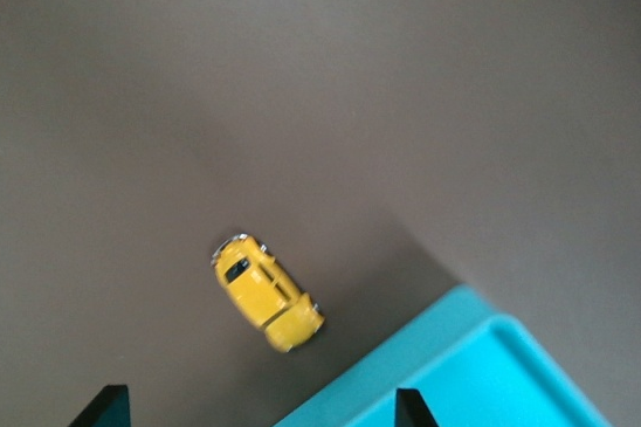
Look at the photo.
> How far off is the yellow beetle car from whoever took this picture? Reply in plain English.
Approximately 0.368 m.
